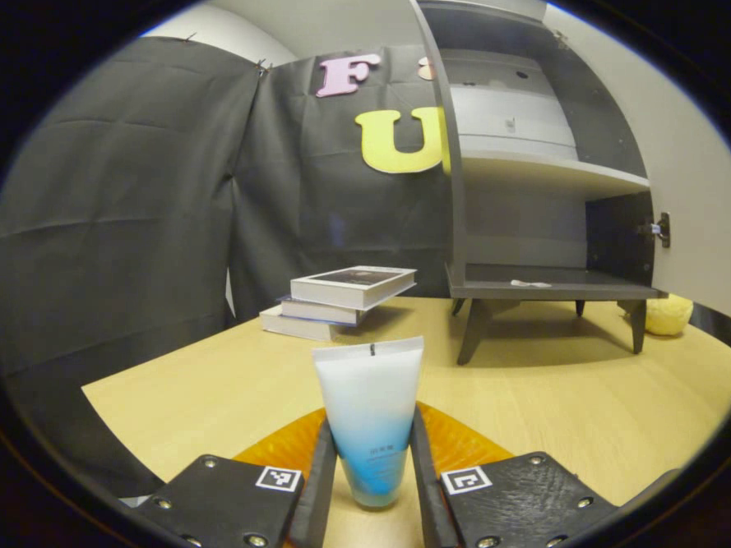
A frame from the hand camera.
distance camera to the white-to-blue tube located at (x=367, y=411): 9 centimeters
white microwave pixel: No white microwave visible
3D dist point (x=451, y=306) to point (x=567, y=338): 19 centimeters
